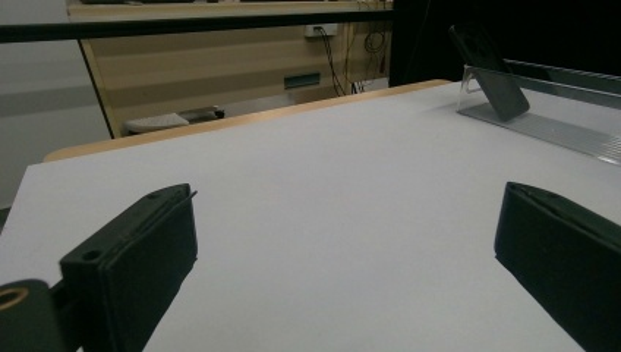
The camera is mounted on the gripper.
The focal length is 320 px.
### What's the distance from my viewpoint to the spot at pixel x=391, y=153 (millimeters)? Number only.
381

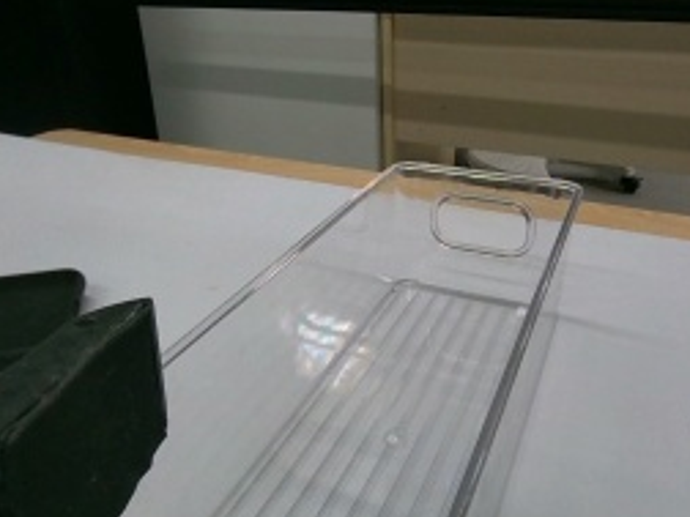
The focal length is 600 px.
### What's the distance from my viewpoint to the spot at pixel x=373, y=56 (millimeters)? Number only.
1519

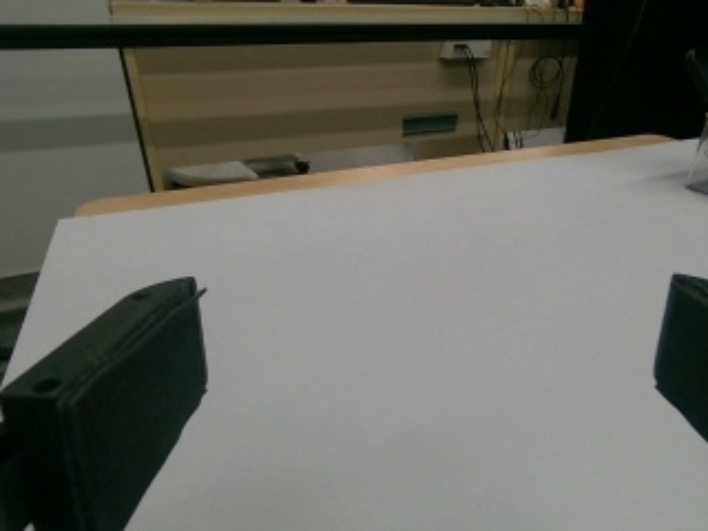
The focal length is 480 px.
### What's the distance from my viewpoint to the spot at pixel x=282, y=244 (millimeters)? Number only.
359

